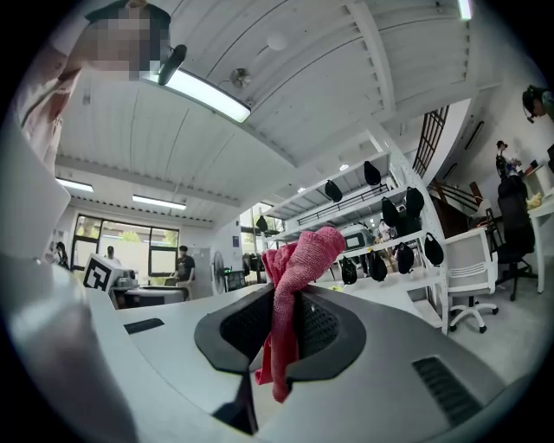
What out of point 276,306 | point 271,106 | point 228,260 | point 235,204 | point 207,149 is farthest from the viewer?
point 228,260

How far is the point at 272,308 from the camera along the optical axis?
0.094 metres

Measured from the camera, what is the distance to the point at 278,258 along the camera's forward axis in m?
0.103

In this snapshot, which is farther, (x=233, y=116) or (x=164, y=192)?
(x=164, y=192)

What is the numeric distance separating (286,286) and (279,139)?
2.310m

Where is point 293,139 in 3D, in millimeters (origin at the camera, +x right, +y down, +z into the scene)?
(163, -1357, 1984)

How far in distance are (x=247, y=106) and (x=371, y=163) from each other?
144.9 centimetres

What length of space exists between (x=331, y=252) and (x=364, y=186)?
1975 millimetres

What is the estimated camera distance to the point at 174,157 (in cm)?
172.4

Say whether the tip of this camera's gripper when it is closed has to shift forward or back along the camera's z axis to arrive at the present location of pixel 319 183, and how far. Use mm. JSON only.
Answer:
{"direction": "forward", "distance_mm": 1379}

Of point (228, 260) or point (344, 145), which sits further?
point (228, 260)

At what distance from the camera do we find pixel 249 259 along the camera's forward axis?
5.103 m

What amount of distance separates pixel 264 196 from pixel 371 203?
2382mm

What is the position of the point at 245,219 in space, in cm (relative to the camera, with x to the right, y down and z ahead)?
(-169.0, -6.3, 572.2)

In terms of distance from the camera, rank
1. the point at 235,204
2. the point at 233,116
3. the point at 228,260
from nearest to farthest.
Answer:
1. the point at 233,116
2. the point at 235,204
3. the point at 228,260

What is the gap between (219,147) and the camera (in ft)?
6.031

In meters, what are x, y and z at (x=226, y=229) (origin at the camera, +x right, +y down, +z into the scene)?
(-2.288, 0.362, 5.017)

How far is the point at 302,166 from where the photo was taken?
2.342 m

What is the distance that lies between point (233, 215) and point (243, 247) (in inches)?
71.66

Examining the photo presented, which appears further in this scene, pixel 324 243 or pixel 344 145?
pixel 344 145

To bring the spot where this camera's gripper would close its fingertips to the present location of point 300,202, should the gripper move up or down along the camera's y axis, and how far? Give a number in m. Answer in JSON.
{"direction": "up", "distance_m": 0.323}

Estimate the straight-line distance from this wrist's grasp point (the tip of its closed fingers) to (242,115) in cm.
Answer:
164.3

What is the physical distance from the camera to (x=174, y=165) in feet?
6.206

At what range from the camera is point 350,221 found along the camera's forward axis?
5.690ft

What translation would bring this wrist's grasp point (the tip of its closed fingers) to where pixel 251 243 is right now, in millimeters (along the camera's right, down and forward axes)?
(-1370, 940, 5440)

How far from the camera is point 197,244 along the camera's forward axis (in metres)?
3.985

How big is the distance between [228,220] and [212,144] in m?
2.724
